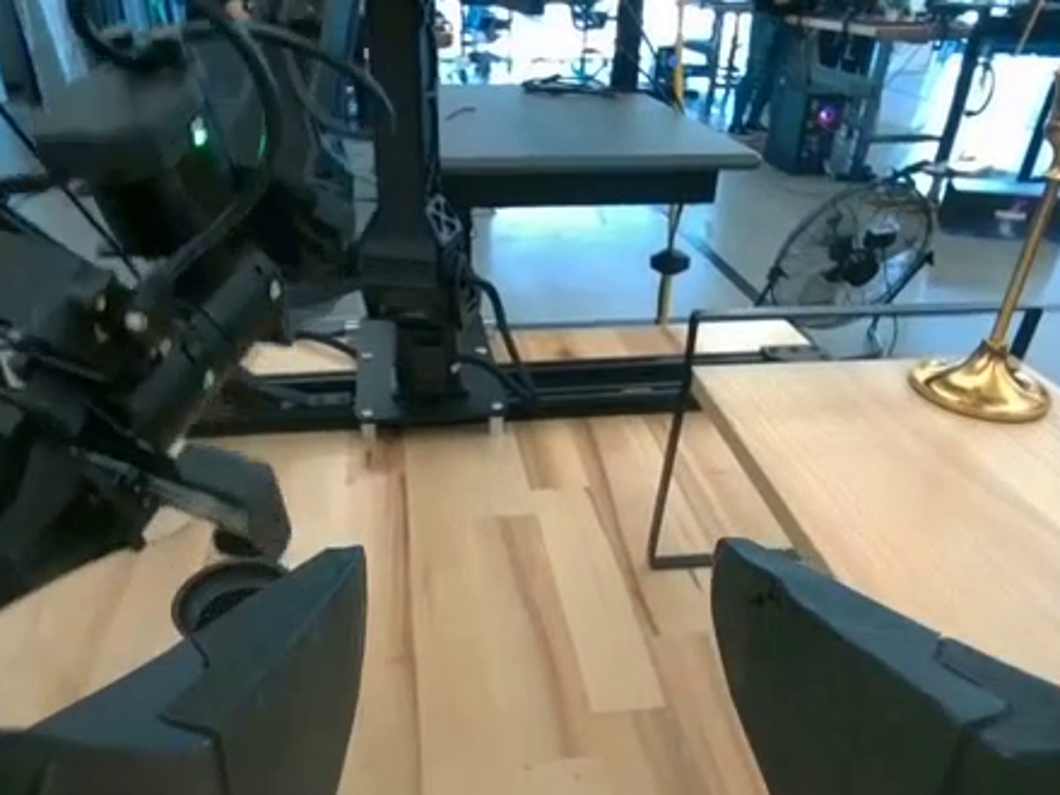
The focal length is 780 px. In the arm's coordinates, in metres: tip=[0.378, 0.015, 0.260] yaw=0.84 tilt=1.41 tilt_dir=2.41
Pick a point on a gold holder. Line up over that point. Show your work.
Gold holder: at (979, 386)
Spot straight below the gripper: below the image
Offset right in the image ≈ 0.255 m
Offset up in the image ≈ 0.278 m
Image right, in the arm's axes = (cos(yaw), sin(yaw)) = (cos(0.84), sin(0.84)) = (0.667, 0.745)
Image up, in the arm's axes = (-sin(yaw), cos(yaw)) = (-0.745, 0.667)
Move = offset right × image right + offset up × image up = 0.255 × (0.667, 0.745) + 0.278 × (-0.745, 0.667) = (-0.037, 0.375) m
Target = tip + move = (0.378, 0.015) + (-0.037, 0.375) = (0.341, 0.390) m
Distance to move = √((-0.037)² + 0.375²) = 0.377 m
Lined up before moving (within 0.02 m)? 0.377 ≥ 0.02, so no
